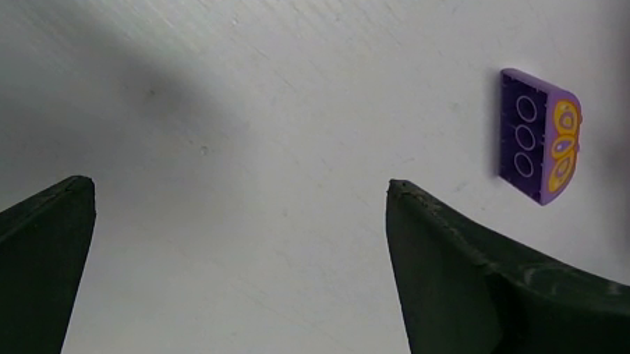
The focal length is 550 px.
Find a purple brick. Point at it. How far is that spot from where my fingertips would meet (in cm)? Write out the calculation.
Where the fingertips would meet: at (237, 191), depth ≈ 14.9 cm
Purple brick: at (541, 117), depth ≈ 24.9 cm
Forward = object depth - fingertip depth = 24.9 - 14.9 = 10.0 cm
Right of the fingertips ≈ 13.6 cm
Down from the fingertips ≈ -2.2 cm
Distance = √(forward² + right² + down²) = √(10.0² + 13.6² + (-2.2)²) = 17.0 cm
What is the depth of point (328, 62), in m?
0.23
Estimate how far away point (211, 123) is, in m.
0.23
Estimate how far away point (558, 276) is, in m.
0.08
